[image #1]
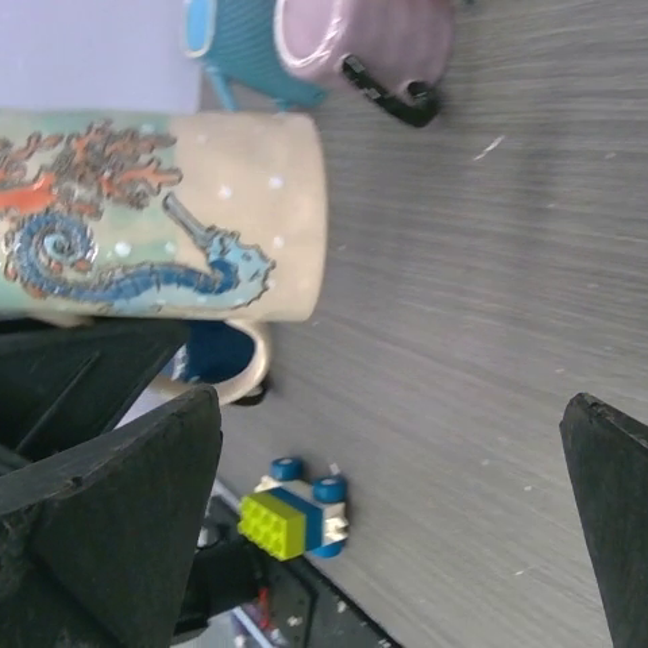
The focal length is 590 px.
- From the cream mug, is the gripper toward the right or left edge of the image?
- Right
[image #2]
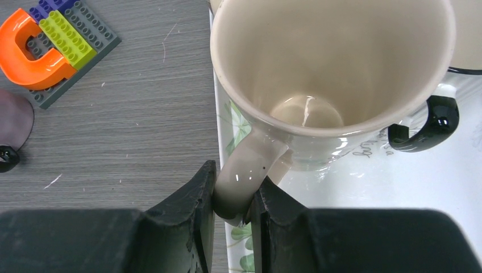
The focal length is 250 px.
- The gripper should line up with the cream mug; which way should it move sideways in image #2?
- Right
